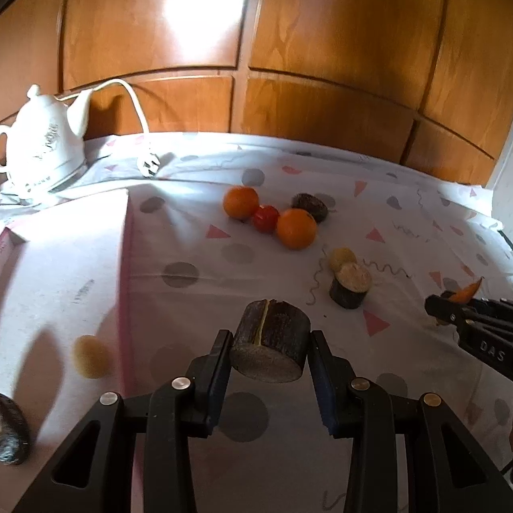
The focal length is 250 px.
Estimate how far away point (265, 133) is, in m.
0.419
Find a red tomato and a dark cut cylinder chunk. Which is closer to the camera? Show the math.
Red tomato: pixel (265, 219), depth ≈ 23.8 cm
Dark cut cylinder chunk: pixel (270, 342), depth ≈ 9.6 cm
Compare the depths: 9.6 < 23.8
Closer: dark cut cylinder chunk
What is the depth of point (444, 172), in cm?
48.9
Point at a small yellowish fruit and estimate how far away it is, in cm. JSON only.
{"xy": [342, 257], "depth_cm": 21.8}
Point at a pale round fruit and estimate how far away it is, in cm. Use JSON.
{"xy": [90, 356], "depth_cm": 11.1}
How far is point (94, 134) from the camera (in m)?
0.347
